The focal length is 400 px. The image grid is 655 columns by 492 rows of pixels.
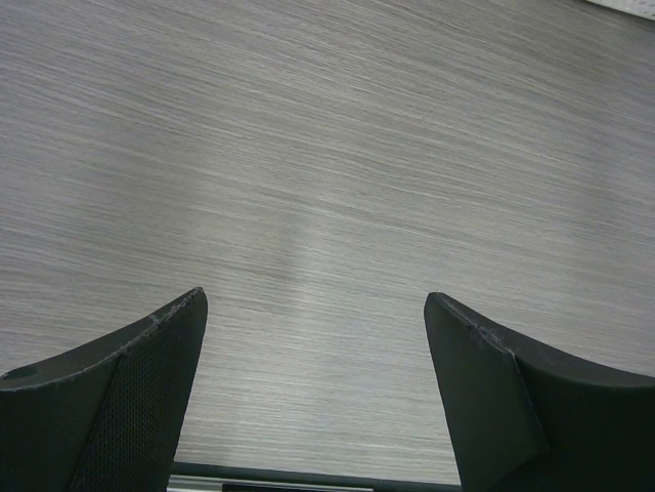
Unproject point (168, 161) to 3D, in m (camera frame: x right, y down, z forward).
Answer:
(-0.127, -0.069, 0.317)

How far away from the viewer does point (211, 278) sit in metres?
0.32

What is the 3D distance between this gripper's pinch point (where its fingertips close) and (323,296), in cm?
19.9

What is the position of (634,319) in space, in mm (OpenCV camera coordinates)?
(329, 76, 428)

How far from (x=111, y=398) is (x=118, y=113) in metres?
0.29

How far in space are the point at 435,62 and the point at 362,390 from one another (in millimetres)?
307

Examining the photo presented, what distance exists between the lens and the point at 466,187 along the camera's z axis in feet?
1.25

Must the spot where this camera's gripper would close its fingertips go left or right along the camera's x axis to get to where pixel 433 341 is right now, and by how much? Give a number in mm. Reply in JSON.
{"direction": "right", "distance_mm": 40}

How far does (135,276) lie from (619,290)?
0.47 metres

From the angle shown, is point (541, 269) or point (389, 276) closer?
point (389, 276)

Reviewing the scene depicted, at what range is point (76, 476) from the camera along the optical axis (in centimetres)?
7.1

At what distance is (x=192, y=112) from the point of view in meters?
0.32

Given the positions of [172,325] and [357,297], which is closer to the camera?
[172,325]

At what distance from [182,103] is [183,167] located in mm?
52

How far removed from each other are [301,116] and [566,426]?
1.042 ft

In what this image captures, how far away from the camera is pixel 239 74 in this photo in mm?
330

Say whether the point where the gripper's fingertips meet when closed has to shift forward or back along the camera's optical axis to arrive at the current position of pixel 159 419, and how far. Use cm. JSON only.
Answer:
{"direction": "back", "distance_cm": 4.5}

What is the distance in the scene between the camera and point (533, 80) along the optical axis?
399 mm

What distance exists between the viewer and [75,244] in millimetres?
301

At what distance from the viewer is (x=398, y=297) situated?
36.3cm

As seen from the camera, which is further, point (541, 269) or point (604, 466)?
point (541, 269)

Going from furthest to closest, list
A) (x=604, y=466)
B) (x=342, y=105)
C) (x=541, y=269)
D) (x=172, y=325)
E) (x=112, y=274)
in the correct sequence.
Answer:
(x=541, y=269), (x=342, y=105), (x=112, y=274), (x=172, y=325), (x=604, y=466)

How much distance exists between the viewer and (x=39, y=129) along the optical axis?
29.5cm

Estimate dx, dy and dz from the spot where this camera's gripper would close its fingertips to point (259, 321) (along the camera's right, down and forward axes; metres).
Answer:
(-0.054, 0.042, 0.184)

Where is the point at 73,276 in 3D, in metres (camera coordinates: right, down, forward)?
(-0.193, 0.021, 0.300)

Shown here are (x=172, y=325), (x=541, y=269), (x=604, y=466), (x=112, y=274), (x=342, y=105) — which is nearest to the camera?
(x=604, y=466)
